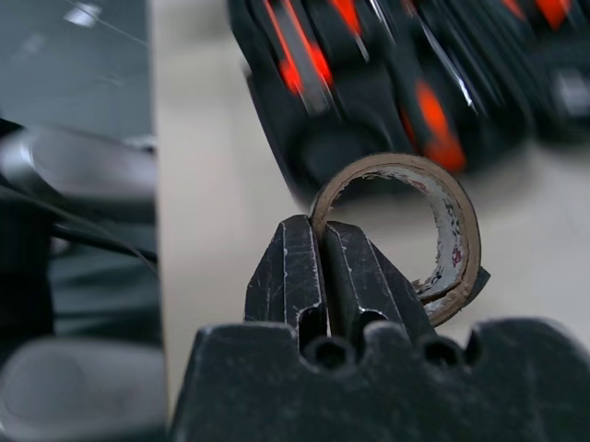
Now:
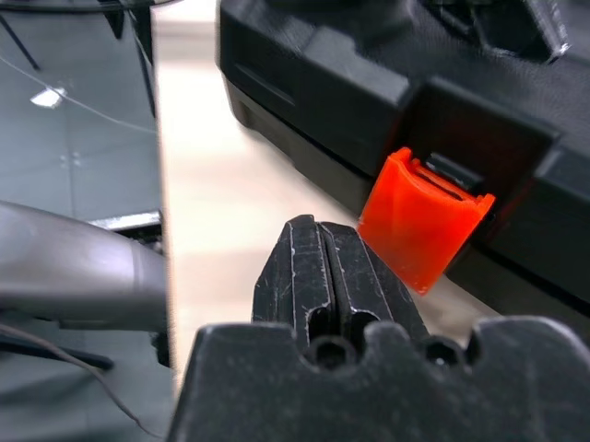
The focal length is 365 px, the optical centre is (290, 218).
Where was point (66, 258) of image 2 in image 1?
[112, 172]
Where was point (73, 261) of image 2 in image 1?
[116, 174]
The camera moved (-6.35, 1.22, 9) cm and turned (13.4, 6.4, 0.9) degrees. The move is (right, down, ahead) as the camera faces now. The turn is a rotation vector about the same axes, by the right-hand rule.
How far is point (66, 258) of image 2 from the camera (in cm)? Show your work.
In image 1: (112, 172)
Lens distortion: small
With the camera's turn undone = (112, 172) rotated by (-13.4, -6.4, -0.9) degrees = (58, 261)
Shift in x = 58 - 66 = -8 px, too small to triangulate
Depth by eye ≈ 30.5 cm
